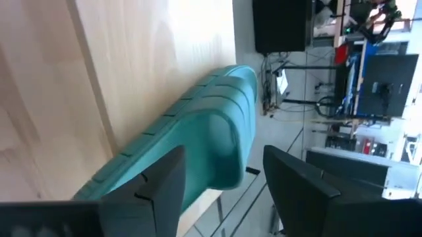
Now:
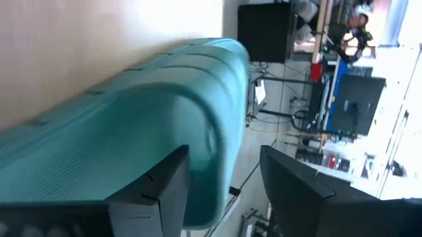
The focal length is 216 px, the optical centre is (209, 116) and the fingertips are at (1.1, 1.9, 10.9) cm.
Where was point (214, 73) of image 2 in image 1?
[231, 98]
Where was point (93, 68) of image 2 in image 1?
[165, 98]
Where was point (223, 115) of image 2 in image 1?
[239, 122]
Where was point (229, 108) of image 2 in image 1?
[242, 118]
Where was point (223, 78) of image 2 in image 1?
[237, 100]
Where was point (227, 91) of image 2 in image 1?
[240, 108]
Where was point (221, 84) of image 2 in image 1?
[237, 104]
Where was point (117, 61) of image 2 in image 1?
[175, 91]
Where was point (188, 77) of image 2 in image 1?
[217, 103]
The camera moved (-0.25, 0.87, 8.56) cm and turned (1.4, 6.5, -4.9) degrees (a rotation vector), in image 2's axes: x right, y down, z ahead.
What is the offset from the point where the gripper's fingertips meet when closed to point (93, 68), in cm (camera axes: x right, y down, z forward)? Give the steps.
Same point in image 1: (165, 98)
Lens distortion: small
With the camera's turn undone = (165, 98) rotated by (-1.4, -6.5, 4.9) degrees = (140, 98)
Shift in x = 140 - 93 = 47 px
Pixels from centre = 140 - 209 = -69 px
Depth = (focal length * move right - pixels from centre * move ahead) / shift = (216 * (-0.25) - (-69) * 8.56) / 47 = (-54 - (-590.64)) / 47 = 536.64 / 47 = 11.4 cm
Right of the camera = (x - centre x) * depth / focal length = (93 - 209) * 11.4 / 216 = -6.1 cm
Down from the camera = (y - centre y) * depth / focal length = (68 - 116) * 11.4 / 216 = -2.5 cm
From the fingertips = (right, down, depth) - fingertips = (-6.1, -2.5, 11.4) - (1.1, 1.9, 10.9) = (-7.2, -4.4, 0.5) cm
Between the fingers? no
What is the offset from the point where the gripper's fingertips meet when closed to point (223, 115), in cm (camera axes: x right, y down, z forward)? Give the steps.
Same point in image 1: (239, 122)
Lens distortion: small, but the parallax is too slight for a reliable depth
Depth by eye ~ 10.5 cm
Right of the camera = (x - centre x) * depth / focal length = (223 - 209) * 10.5 / 216 = 0.7 cm
Down from the camera = (y - centre y) * depth / focal length = (115 - 116) * 10.5 / 216 = 0.0 cm
From the fingertips = (right, down, depth) - fingertips = (0.7, 0.0, 10.5) - (1.1, 1.9, 10.9) = (-0.4, -1.9, -0.4) cm
Between the fingers? no
